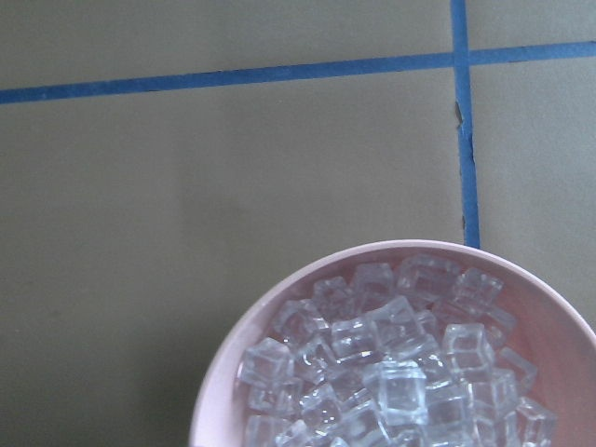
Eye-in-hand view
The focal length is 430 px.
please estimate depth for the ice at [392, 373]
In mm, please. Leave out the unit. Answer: 215
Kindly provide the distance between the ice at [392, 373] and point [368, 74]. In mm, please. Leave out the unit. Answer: 196
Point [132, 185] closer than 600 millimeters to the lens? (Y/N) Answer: Y
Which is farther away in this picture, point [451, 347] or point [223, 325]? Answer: point [223, 325]
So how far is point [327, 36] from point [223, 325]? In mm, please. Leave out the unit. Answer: 213
